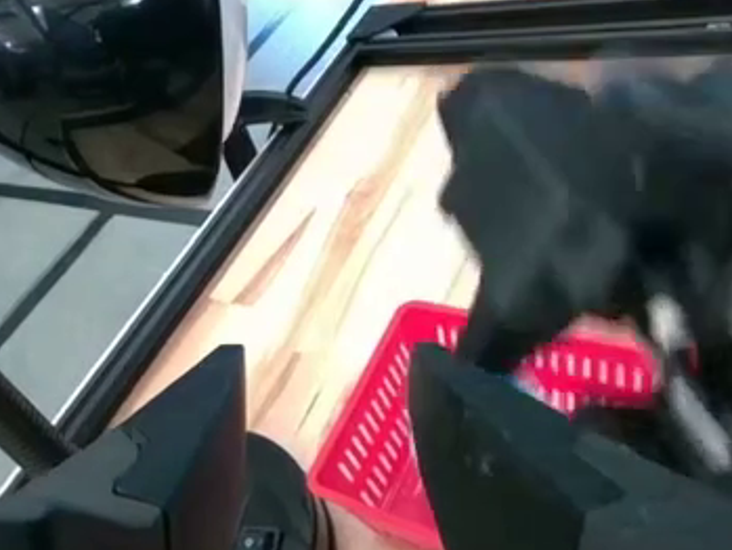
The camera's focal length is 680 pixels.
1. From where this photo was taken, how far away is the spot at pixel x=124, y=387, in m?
0.433
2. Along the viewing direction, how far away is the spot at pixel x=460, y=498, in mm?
89
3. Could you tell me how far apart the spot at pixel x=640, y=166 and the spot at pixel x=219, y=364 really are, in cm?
10.6
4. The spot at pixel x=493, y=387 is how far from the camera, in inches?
3.6
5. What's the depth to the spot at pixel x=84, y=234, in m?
2.187
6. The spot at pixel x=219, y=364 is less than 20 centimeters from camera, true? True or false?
True
